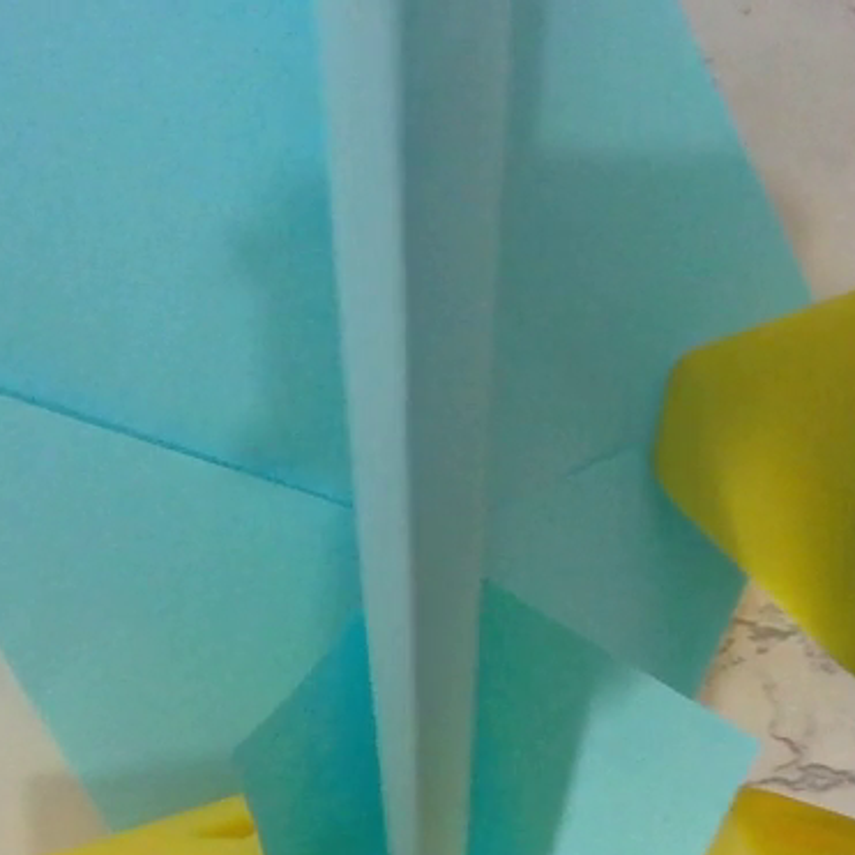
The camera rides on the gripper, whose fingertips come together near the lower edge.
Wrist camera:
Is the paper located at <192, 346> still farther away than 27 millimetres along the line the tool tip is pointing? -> No.
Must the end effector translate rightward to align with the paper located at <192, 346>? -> No.
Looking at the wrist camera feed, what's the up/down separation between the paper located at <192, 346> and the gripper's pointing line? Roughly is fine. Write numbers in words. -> Up by forty-eight millimetres.
